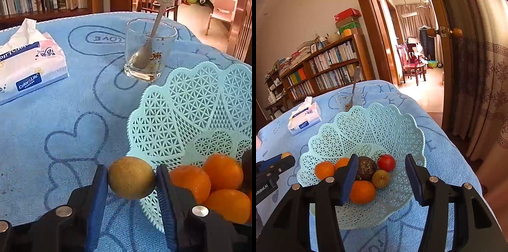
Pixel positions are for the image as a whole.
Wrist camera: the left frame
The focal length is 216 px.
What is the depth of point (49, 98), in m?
0.273
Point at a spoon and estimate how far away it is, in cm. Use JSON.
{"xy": [150, 49], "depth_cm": 27.4}
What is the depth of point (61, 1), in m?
1.071
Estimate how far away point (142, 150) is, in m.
0.188
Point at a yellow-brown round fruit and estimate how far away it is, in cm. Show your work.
Position in the image: (131, 177)
Edge pixels: (131, 156), (131, 200)
Apparent size = 200 - 156 = 44 px
True size ~ 2.4 cm
Distance = focal length * true size / apparent size = 216 * 2.4 / 44 = 11.8 cm
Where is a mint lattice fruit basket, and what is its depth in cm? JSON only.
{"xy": [221, 102], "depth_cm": 24.2}
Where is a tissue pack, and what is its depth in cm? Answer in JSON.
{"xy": [22, 67], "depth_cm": 25.8}
